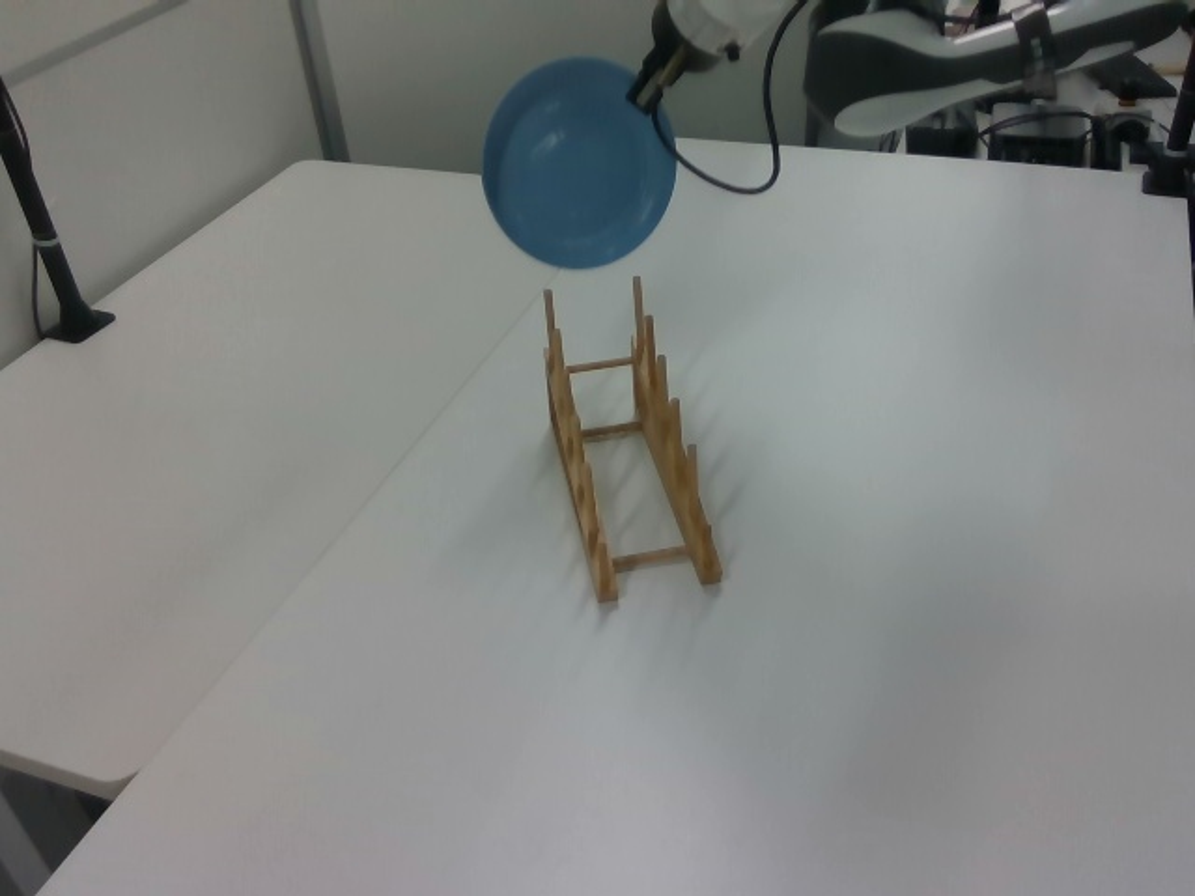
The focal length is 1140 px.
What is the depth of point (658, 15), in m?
0.959
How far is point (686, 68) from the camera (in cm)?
97.2
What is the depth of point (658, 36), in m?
0.965
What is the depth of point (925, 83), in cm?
81.5
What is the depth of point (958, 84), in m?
0.819
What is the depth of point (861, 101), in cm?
82.7
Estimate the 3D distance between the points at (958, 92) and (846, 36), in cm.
9.1
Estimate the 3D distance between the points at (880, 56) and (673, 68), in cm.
22.2
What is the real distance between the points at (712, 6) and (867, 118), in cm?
14.9
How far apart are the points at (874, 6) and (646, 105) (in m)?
0.250
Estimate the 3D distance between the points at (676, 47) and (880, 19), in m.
0.196
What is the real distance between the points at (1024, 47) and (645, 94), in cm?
33.6
